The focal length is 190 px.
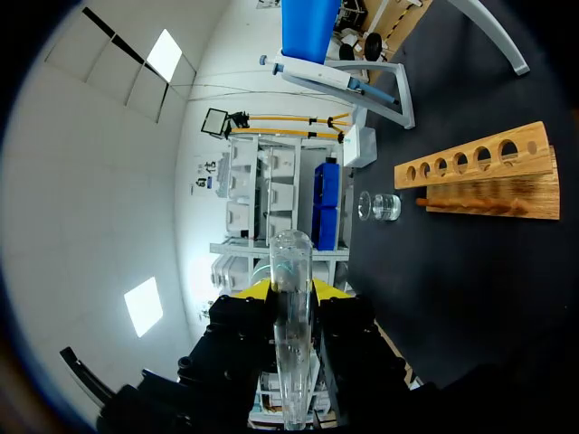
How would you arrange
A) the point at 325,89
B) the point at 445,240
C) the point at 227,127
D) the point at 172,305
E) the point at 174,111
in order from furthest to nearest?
the point at 172,305 > the point at 174,111 > the point at 227,127 > the point at 325,89 > the point at 445,240

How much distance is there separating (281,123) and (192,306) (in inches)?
118.65

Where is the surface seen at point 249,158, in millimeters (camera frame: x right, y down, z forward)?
(-436, -519, 1805)

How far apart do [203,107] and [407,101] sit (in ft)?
9.17

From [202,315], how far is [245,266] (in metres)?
1.47

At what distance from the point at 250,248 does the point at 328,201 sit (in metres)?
0.89

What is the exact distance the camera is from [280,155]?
1744mm

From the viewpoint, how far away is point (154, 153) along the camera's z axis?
1766 millimetres

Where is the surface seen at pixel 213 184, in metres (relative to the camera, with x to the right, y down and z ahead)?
(-1.036, -0.344, 2.328)

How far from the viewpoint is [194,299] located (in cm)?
243.4

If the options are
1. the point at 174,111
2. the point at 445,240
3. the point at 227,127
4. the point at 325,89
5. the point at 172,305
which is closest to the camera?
the point at 445,240

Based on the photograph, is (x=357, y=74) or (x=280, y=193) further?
(x=357, y=74)

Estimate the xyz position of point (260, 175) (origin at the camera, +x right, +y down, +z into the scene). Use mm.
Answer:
(-364, -388, 2049)

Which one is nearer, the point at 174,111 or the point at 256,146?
the point at 256,146

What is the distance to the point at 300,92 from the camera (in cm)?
224.9

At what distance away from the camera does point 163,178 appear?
202.3cm

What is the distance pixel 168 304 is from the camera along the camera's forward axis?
2056 mm

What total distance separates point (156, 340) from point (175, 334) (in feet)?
1.59

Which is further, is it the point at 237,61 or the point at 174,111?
the point at 237,61

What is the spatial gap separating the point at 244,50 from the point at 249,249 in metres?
3.02

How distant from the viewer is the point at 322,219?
177.0 centimetres

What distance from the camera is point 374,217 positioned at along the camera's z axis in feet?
1.27

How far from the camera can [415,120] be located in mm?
293
